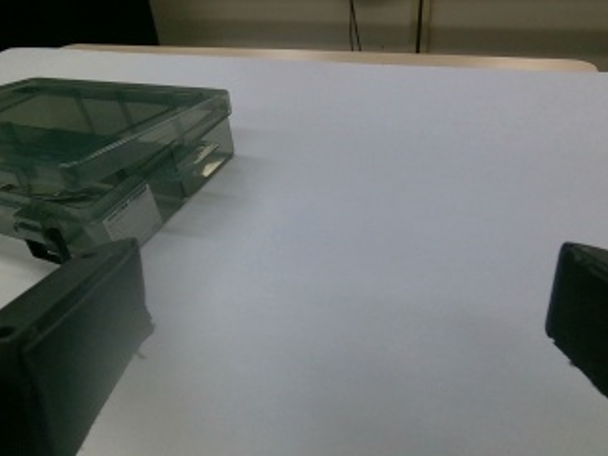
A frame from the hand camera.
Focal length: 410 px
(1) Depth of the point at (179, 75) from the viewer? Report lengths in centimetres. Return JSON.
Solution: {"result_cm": 45.8}
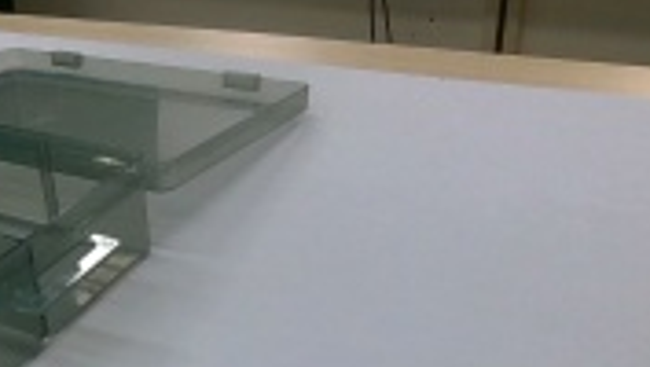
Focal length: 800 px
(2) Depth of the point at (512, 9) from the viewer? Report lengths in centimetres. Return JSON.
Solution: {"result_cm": 158.2}
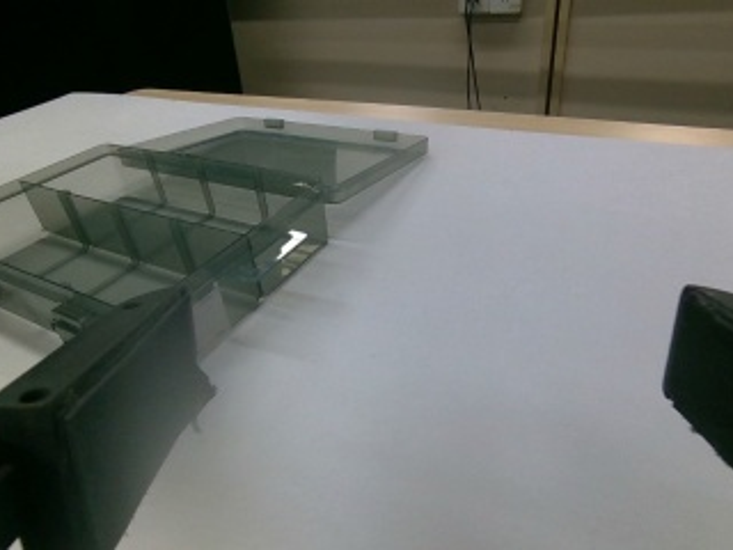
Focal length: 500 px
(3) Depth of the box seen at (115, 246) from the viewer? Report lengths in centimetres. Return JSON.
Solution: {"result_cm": 30.3}
